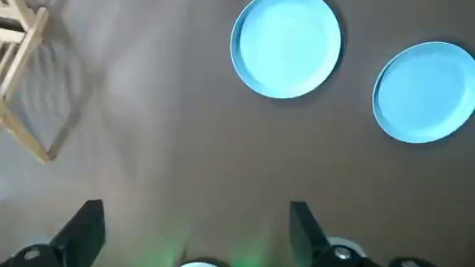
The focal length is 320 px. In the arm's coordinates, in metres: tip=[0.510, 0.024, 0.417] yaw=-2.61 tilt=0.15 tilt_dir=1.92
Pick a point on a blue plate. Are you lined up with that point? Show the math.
Blue plate: at (286, 37)
Where the gripper would land: (218, 63)
Gap right in the image ≈ 0.117 m
Gap up in the image ≈ 0.045 m
Image right, in the arm's axes = (cos(yaw), sin(yaw)) = (cos(-2.61), sin(-2.61)) = (-0.862, -0.507)
Image up, in the arm's axes = (-sin(yaw), cos(yaw)) = (0.507, -0.862)
Move = gap right · image right + gap up · image up = 0.117 · (-0.862, -0.507) + 0.045 · (0.507, -0.862) = (-0.078, -0.098) m
Goal = tip + move = (0.510, 0.024) + (-0.078, -0.098) = (0.432, -0.074) m
Length of the move = √((-0.078)² + (-0.098)²) = 0.125 m
Lined up (within 0.02 m)? 0.125 ≥ 0.02, so no
